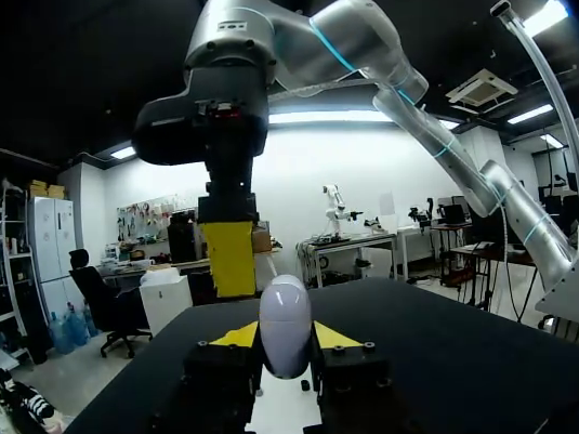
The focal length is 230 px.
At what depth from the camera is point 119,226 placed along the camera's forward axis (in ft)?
9.792

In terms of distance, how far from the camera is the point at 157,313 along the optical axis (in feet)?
5.992

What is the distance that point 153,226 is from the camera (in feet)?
9.863

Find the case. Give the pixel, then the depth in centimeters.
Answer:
(285, 332), 8.5 centimeters

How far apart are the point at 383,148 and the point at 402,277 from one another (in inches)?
79.39

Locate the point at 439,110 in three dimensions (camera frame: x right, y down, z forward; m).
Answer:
(2.527, -1.873, 2.962)

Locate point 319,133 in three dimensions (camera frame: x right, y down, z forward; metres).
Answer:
(0.461, -1.288, 3.337)

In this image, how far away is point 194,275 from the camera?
2596 millimetres

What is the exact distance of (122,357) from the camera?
143.0cm

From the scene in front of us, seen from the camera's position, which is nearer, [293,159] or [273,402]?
[273,402]

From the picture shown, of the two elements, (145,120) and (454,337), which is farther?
(454,337)

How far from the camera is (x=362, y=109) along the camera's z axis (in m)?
2.801

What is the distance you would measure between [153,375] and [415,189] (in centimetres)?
385.7

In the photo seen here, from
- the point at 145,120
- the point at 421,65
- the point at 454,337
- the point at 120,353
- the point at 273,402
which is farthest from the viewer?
the point at 421,65

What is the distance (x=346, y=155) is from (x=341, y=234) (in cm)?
129.6

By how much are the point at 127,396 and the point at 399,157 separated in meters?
3.976

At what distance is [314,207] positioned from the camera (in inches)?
125.05

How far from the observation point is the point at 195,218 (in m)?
2.711
